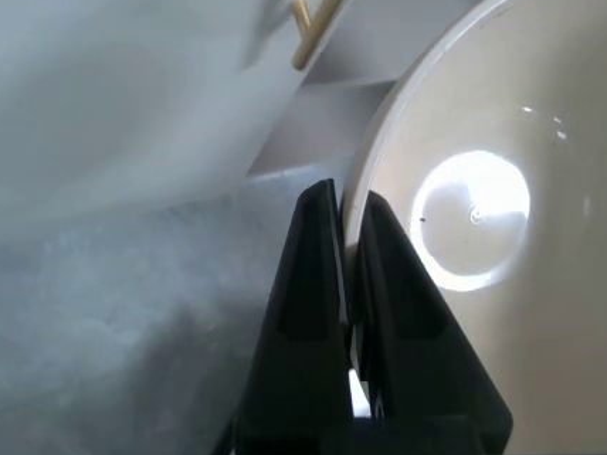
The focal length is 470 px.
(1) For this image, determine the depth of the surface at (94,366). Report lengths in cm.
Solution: 73.5 centimeters.
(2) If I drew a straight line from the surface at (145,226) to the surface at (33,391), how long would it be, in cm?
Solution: It comes to 30.1 centimeters.
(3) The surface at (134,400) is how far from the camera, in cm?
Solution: 74.9 centimeters or so.
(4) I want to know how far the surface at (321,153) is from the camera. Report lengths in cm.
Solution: The surface at (321,153) sits about 80.2 centimeters away.
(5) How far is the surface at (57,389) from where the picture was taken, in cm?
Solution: That's 71.5 centimeters.
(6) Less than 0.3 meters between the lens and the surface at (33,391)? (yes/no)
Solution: No.
